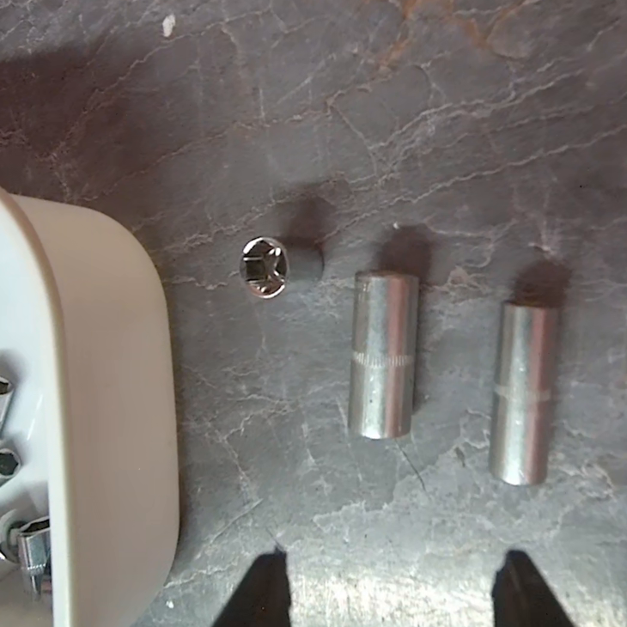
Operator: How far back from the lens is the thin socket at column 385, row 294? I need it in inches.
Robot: 6.8 in
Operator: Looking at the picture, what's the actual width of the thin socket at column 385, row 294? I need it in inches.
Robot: 0.7 in
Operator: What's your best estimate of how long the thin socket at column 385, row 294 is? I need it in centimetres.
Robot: 4.7 cm
